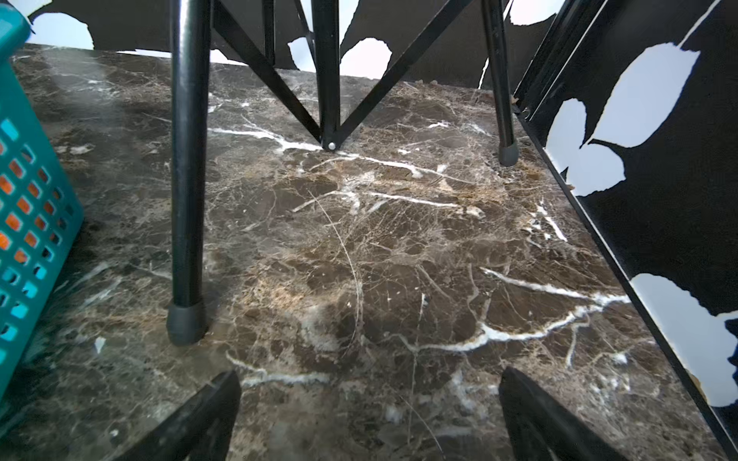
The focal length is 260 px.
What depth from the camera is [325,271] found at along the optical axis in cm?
18.6

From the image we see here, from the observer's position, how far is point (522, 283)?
7.88 inches

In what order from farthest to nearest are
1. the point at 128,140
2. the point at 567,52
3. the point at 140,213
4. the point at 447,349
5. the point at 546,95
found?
the point at 546,95
the point at 567,52
the point at 128,140
the point at 140,213
the point at 447,349

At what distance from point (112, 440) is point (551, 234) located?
323mm

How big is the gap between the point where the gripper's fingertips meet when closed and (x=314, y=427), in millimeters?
66

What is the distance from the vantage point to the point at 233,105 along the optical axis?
0.283 metres

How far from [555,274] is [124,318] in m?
0.303

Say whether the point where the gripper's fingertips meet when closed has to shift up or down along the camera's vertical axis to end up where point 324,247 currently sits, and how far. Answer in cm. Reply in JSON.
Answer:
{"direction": "up", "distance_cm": 4.3}

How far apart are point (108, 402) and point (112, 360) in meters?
0.020

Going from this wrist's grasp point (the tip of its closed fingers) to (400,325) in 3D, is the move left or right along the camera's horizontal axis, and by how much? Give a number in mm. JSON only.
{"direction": "right", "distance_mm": 22}

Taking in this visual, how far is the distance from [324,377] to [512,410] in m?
0.098

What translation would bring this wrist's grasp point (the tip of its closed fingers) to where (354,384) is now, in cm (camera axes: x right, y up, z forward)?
(-0.7, -2.9, 5.4)

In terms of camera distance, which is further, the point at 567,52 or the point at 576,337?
the point at 567,52

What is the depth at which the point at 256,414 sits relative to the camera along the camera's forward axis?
136mm

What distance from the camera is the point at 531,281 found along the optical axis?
202mm

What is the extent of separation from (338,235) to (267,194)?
0.072m

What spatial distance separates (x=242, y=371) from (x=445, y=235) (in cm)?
17.0

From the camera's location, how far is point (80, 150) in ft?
0.733

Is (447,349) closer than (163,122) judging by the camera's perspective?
Yes

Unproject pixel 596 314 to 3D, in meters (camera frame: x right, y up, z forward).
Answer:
(0.172, -0.054, 0.192)

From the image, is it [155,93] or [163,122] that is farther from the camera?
[155,93]

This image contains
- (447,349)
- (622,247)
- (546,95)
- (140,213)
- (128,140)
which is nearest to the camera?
(447,349)

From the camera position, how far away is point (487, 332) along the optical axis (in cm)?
17.5

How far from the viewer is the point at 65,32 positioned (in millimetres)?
333

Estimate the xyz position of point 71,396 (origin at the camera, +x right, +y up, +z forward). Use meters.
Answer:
(-0.150, -0.076, 0.131)

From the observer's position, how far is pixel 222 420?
0.278 ft

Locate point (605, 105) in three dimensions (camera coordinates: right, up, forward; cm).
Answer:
(28.0, 14.3, 30.0)
